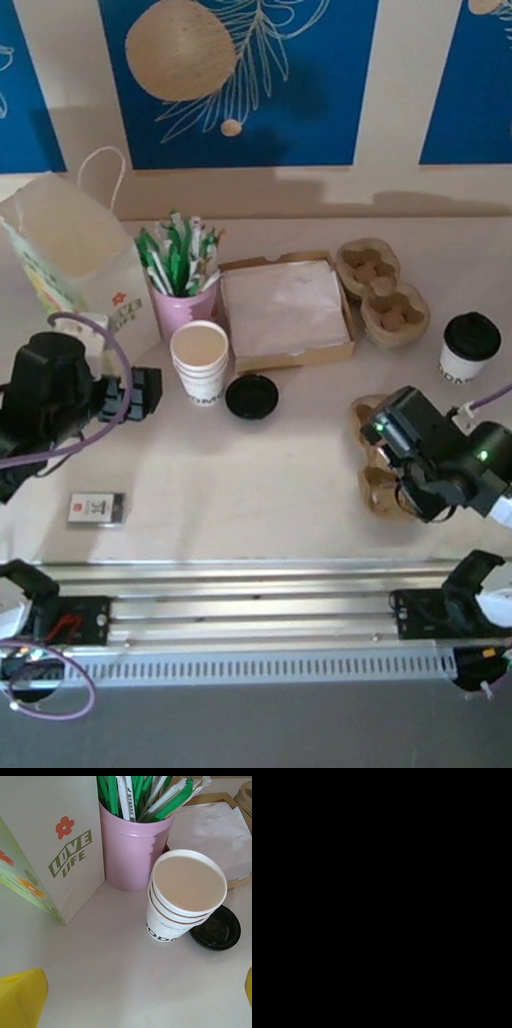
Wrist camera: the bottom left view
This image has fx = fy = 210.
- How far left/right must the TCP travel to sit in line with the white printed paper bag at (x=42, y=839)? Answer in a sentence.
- The sideways correction needed to align the end effector with the white printed paper bag at (x=42, y=839) is 0.098 m to the left.
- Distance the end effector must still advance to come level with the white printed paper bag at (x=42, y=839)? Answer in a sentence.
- The fingertips would come level with the white printed paper bag at (x=42, y=839) after a forward move of 0.133 m.
